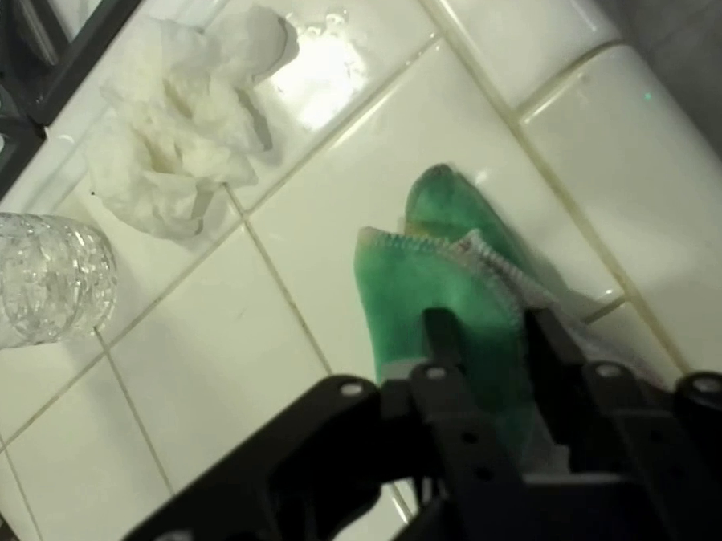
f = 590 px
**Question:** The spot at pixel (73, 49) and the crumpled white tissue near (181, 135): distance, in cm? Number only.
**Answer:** 11.4

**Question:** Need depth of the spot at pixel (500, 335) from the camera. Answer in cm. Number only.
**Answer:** 16.3

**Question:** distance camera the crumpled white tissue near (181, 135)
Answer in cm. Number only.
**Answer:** 26.2

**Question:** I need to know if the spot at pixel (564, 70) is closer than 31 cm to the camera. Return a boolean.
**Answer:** True

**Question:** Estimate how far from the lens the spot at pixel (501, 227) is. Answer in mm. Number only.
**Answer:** 194

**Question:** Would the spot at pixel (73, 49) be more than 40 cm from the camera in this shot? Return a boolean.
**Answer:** False

